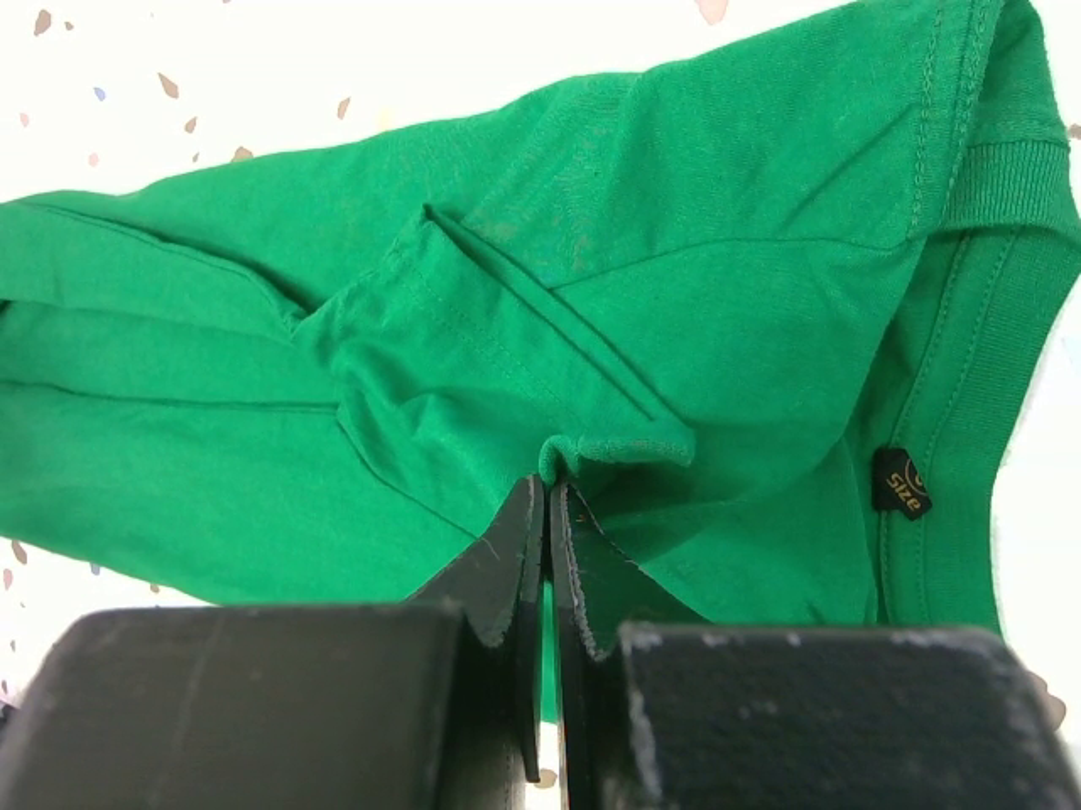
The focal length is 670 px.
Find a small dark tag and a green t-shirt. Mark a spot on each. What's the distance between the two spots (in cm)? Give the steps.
Small dark tag: at (899, 490), depth: about 17.3 cm
Green t-shirt: at (740, 269), depth: about 17.7 cm
Gap across the image: about 7.1 cm
Depth gap = 17.7 - 17.3 = 0.4 cm
Straight-line distance = sqrt(gap across the image^2 + depth gap^2) = sqrt(7.1^2 + 0.4^2) = 7.1 cm
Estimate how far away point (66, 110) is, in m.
0.33
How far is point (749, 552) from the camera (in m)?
0.19
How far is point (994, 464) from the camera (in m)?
0.17
